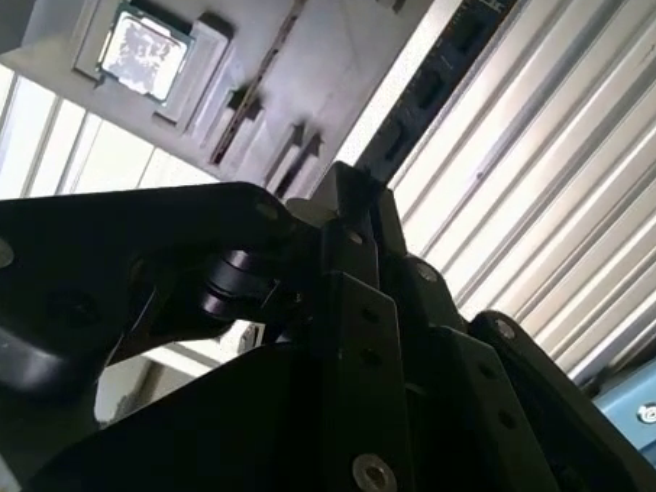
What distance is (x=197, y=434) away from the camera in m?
0.069

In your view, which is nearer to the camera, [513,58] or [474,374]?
[474,374]

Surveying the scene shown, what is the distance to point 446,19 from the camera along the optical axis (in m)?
0.270

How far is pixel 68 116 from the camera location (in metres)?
0.301

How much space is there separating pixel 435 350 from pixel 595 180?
0.255m

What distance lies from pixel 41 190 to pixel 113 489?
0.307 meters

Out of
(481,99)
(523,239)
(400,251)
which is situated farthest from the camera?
(523,239)

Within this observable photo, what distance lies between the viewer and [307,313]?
10.4 cm

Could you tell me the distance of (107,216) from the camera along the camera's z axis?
9.1cm

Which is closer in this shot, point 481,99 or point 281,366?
point 281,366

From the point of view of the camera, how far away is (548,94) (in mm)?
287

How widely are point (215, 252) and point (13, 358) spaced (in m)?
0.040

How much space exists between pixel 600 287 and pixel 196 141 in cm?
25.2

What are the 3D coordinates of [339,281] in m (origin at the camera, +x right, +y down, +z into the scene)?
(0.002, 0.006, 0.097)

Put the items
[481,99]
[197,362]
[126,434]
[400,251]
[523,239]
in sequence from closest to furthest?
[126,434], [400,251], [481,99], [523,239], [197,362]

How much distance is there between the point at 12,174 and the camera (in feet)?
1.051

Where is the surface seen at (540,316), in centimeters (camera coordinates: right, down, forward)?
(13.3, 4.4, 35.8)

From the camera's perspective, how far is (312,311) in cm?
9.3

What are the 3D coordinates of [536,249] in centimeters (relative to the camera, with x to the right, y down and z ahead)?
(12.2, 0.2, 33.4)

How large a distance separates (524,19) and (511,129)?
0.183 feet

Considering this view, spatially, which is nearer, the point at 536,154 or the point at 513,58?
the point at 513,58

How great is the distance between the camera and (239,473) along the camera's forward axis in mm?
67

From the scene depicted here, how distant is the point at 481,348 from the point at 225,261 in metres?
0.047
